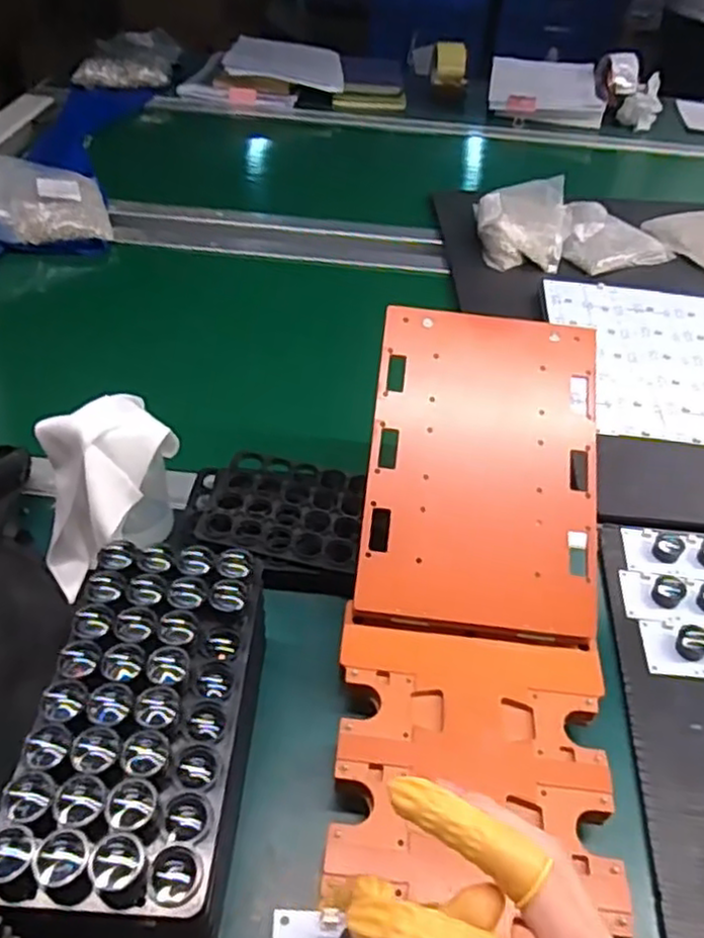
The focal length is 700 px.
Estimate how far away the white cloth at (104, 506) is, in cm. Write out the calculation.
Opposite edges: (74, 411), (72, 603)
Real span ≈ 13.9 cm
Apparent span = √((74 - 72)² + (603 - 411)²) = 192 px
Distance from the camera = focal length × real span / apparent span = 700 × 13.9 / 192 = 50.7 cm
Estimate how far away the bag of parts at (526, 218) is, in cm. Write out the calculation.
Opposite edges: (551, 177), (551, 274)
Real span ≈ 12.9 cm
Apparent span = 274 - 177 = 97 px
Distance from the camera = focal length × real span / apparent span = 700 × 12.9 / 97 = 93.1 cm
